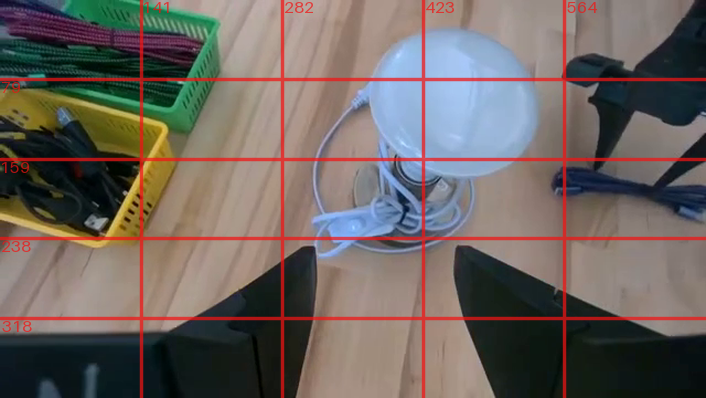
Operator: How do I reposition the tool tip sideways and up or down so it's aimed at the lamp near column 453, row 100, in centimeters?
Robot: The move is 4.1 cm to the right and 4.2 cm up.
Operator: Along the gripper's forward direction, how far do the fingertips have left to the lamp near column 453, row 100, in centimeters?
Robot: 10.0 cm forward.
